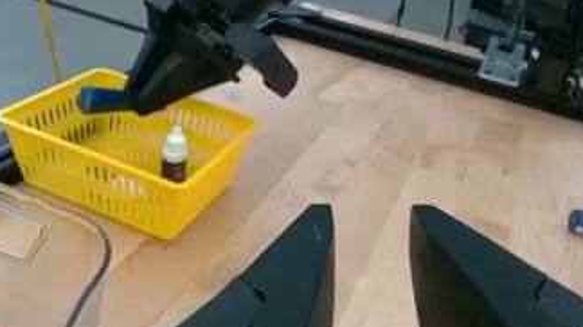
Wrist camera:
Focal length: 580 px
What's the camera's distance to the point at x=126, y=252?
39.3 centimetres
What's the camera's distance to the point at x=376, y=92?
66.9 centimetres
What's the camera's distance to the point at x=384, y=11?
344.0 centimetres
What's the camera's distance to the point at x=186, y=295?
36.9 centimetres
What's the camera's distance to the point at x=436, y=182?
51.9 centimetres
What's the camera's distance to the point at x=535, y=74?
70.5 centimetres
